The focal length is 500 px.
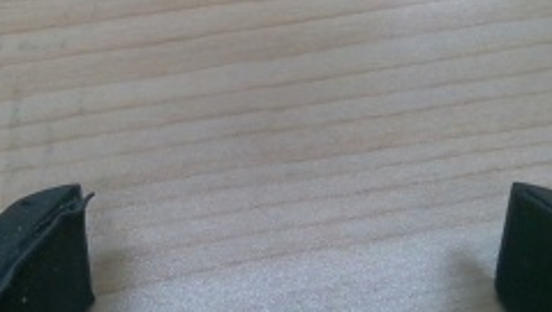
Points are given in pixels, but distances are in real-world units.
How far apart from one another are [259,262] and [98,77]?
6.6 centimetres

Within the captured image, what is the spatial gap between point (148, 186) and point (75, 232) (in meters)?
0.04

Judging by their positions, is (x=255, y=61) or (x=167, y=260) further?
(x=255, y=61)

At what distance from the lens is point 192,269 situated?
108 millimetres

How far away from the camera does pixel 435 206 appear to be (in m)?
0.12

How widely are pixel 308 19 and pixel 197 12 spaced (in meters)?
0.03

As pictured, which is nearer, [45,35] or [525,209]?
[525,209]

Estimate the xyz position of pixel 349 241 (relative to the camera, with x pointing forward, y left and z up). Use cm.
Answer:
(11.3, -1.6, -1.9)

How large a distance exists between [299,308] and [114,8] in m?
0.10

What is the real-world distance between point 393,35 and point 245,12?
0.136 ft

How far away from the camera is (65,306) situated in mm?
80

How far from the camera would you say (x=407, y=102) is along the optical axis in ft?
0.43

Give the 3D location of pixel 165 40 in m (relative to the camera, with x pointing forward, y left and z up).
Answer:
(0.138, 0.031, 0.032)

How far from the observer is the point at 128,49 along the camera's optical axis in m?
0.14

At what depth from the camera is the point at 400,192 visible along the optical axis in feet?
0.39

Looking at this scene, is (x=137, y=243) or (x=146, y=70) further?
(x=146, y=70)

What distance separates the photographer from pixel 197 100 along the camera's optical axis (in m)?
0.13

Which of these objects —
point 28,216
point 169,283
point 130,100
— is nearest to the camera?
point 28,216

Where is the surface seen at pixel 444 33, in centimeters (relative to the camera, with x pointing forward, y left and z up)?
(14.3, -4.6, 3.4)

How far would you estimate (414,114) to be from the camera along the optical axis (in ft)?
0.43

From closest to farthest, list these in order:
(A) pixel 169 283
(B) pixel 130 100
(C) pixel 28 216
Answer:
1. (C) pixel 28 216
2. (A) pixel 169 283
3. (B) pixel 130 100

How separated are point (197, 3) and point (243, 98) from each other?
36mm

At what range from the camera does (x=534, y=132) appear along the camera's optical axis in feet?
0.42
